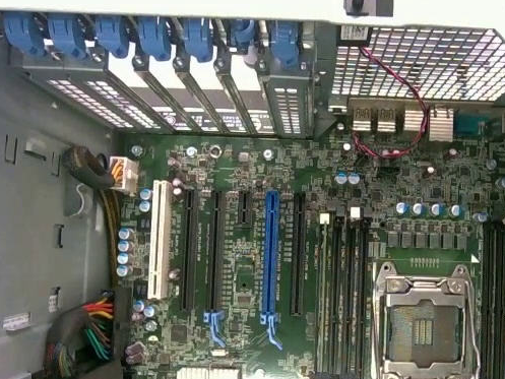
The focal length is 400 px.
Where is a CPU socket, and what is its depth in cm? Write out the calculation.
Location: (424, 348)
Opposite edges: (374, 331), (475, 333)
Size in pixels = √((475 − 374)² + (333 − 331)²) = 101 px
Real size ≈ 7.6 cm
Distance = focal length × real size ÷ size in pixels = 400 × 7.6 ÷ 101 = 30.1 cm
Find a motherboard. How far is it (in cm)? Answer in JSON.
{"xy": [281, 262], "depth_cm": 30.4}
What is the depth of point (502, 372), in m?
0.299
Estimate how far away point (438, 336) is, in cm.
30.0
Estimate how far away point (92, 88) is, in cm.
22.1
